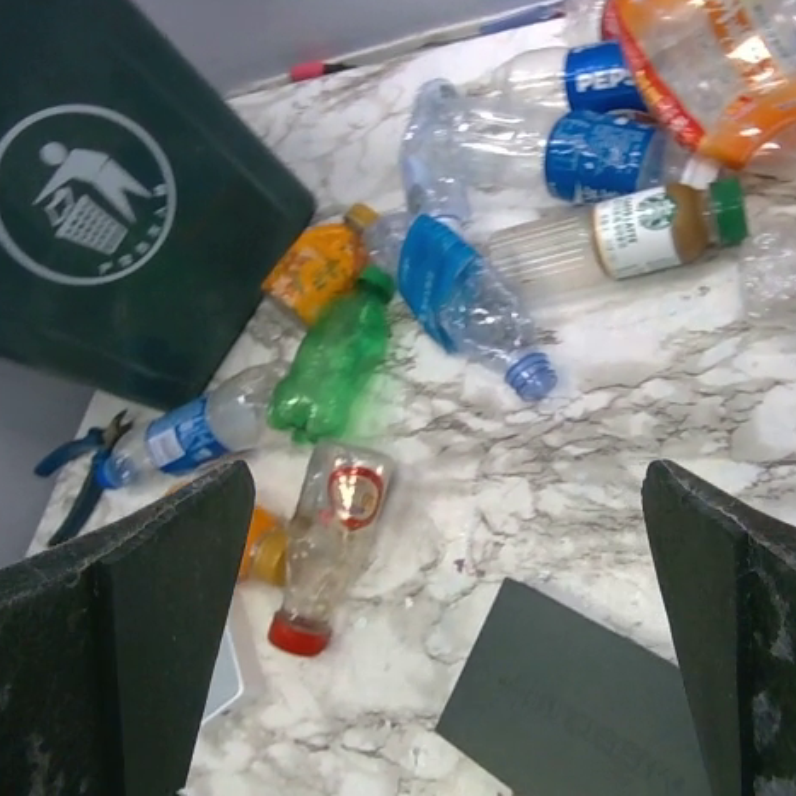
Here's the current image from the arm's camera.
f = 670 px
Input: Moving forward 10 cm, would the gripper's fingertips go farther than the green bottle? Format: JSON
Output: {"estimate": false}
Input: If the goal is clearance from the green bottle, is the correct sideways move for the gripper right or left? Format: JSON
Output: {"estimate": "right"}
